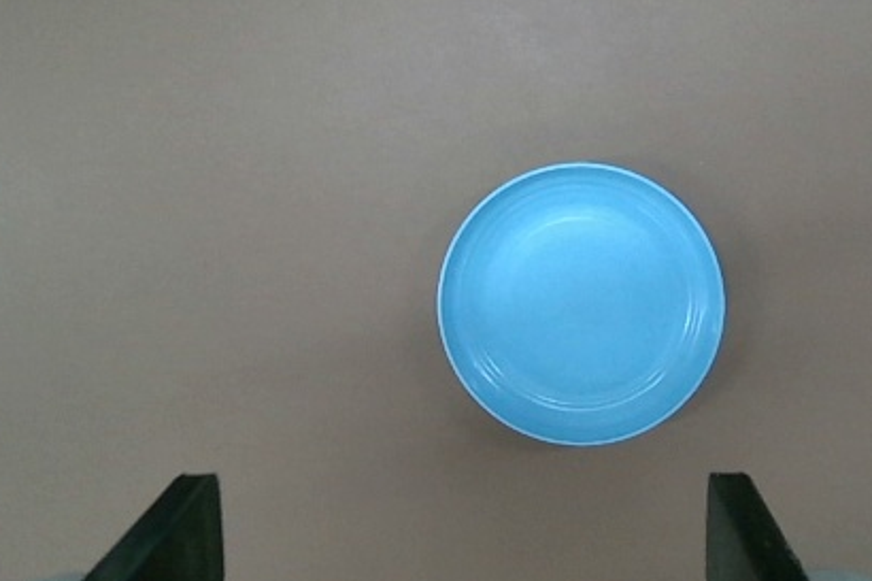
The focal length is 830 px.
Input: The blue plate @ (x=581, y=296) — depth? Reply in plain English.
Output: I'd say 58.7 cm.
Input: Is the blue plate to the gripper's left or to its right? Reply in plain English.
Output: right
